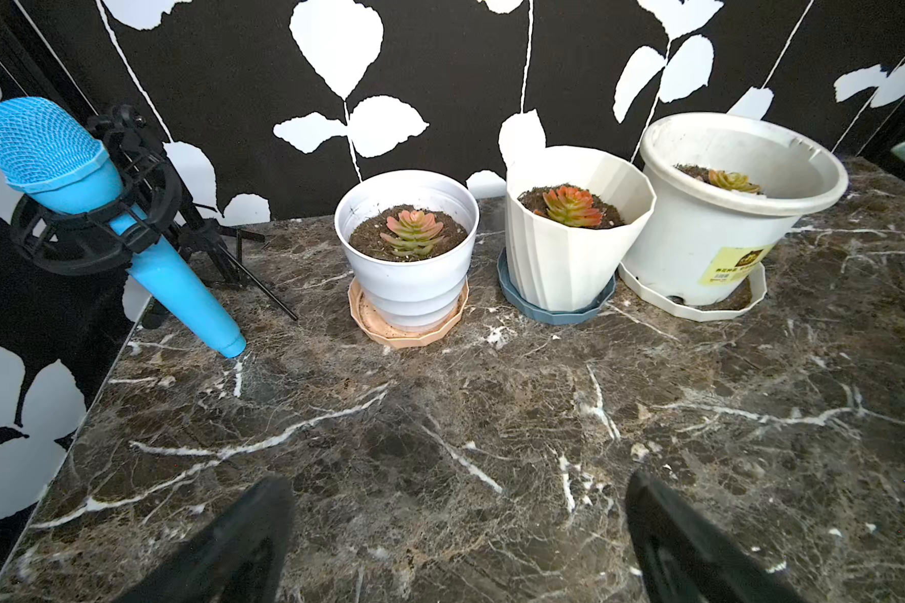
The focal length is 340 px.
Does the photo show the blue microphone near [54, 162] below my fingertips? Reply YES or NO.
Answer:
NO.
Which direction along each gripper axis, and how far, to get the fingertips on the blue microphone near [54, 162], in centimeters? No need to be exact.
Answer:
It's 23 cm to the left, 6 cm up and 14 cm forward.
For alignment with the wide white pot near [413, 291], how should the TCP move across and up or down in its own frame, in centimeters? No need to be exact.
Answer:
Aligning the claw with the wide white pot near [413, 291] in the gripper's frame takes 4 cm to the left and 4 cm down.
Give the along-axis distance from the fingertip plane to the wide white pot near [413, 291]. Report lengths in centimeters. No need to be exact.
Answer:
20 cm along the approach axis.
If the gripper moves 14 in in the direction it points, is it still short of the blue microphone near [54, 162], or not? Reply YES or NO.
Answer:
NO.
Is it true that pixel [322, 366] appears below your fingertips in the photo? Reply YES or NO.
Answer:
NO.
